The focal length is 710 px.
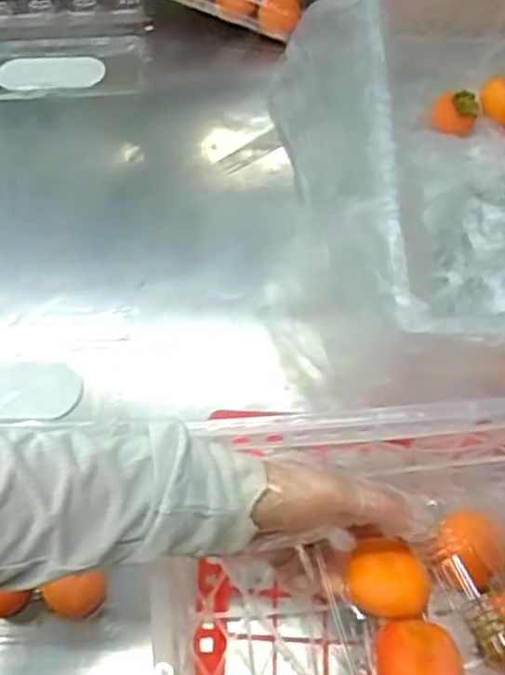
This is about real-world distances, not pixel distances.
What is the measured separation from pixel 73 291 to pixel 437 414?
41.9 cm

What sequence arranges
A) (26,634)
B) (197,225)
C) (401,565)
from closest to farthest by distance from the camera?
(401,565) → (26,634) → (197,225)

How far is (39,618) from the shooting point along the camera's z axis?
1.851 feet

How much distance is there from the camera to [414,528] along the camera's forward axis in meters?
0.42

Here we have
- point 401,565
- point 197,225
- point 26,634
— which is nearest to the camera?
point 401,565

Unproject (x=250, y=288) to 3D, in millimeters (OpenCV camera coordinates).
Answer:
(-4, -52, 737)

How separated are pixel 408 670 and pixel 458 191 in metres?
0.49

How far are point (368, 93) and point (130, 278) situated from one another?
30.7 centimetres

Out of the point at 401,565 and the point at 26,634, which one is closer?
the point at 401,565

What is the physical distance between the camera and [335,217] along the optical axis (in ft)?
2.04

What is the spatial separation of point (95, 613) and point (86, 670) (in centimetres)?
4.6

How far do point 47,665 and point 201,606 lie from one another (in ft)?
0.43

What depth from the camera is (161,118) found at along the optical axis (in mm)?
920

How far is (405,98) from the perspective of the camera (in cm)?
82.1

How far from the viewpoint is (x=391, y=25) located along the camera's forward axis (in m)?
0.80

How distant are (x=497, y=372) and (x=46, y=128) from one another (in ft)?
2.00

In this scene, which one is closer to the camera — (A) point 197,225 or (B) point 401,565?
(B) point 401,565

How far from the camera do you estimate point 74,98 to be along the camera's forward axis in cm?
88.5

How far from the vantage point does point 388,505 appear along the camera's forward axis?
1.365 feet

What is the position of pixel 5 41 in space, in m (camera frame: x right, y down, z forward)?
(-0.325, -0.387, 0.900)

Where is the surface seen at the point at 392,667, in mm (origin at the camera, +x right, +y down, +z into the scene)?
(86, 206, 450)

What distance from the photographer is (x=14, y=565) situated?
37.0 centimetres
